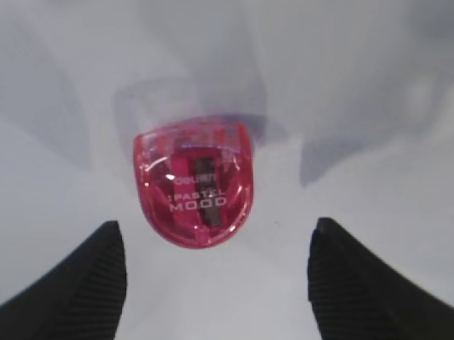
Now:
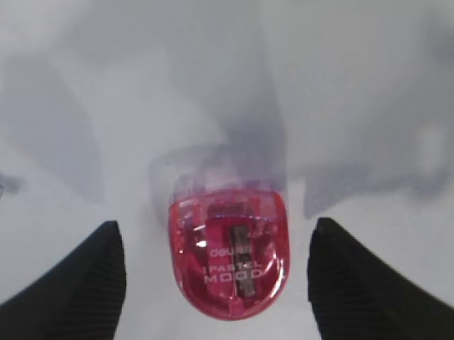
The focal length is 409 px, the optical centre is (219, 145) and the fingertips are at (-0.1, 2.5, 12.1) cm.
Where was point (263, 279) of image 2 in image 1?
[228, 207]
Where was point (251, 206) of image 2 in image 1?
[216, 138]
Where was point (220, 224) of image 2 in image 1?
[185, 154]
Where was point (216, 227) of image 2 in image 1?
[182, 158]
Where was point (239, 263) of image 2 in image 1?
[204, 191]
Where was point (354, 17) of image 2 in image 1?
out of view
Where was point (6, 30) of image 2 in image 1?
out of view
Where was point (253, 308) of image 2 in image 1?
[219, 236]
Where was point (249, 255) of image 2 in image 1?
[213, 183]
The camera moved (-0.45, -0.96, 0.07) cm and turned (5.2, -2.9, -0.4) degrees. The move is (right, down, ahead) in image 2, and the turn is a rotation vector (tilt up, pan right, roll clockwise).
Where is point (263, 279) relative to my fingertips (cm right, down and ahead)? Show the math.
In image 1: (228, 207)
Lens distortion: small
Corrected for the turn = (228, 207) rotated by (-5.2, 2.9, 0.4) degrees = (249, 246)
Shift in y = 246 - 279 = -33 px
Pixels from centre = 246 - 145 = 101 px
Depth = (focal length * move down - pixels from centre * move ahead) / shift = (409 * (-0.96) - 101 * 0.07) / (-33) = (-392.64 - 7.07) / (-33) = -399.71 / (-33) = 12.1 cm
Right of the camera = (x - centre x) * depth / focal length = (263 - 219) * 12.1 / 409 = 1.3 cm
Down from the camera = (y - centre y) * depth / focal length = (279 - 145) * 12.1 / 409 = 4.0 cm
From the fingertips = (right, down, depth) - fingertips = (1.3, 4.0, 12.1) - (-0.1, 2.5, 12.1) = (1.4, 1.5, 0.0) cm
Is that point where the fingertips would close? maybe
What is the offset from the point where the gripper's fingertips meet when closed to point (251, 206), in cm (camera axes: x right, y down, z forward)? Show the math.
In image 1: (216, 138)
Lens distortion: small
Corrected for the turn = (216, 138) rotated by (-5.2, 2.9, 0.4) degrees = (237, 175)
Shift in y = 175 - 206 = -31 px
Pixels from centre = 175 - 145 = 30 px
Depth = (focal length * move down - pixels from centre * move ahead) / shift = (409 * (-0.96) - 30 * 0.07) / (-31) = (-392.64 - 2.1) / (-31) = -394.74 / (-31) = 12.7 cm
Right of the camera = (x - centre x) * depth / focal length = (251 - 219) * 12.7 / 409 = 1.0 cm
Down from the camera = (y - centre y) * depth / focal length = (206 - 145) * 12.7 / 409 = 1.9 cm
From the fingertips = (right, down, depth) - fingertips = (1.0, 1.9, 12.7) - (-0.1, 2.5, 12.1) = (1.1, -0.6, 0.6) cm
Is that point where the fingertips would close? maybe
